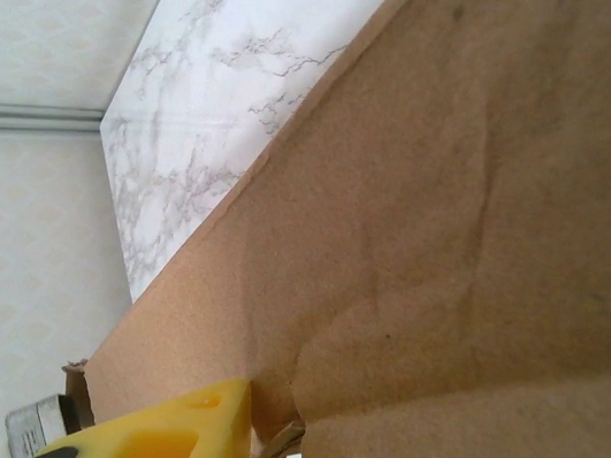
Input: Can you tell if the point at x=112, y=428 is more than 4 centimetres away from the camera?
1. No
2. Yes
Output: 2
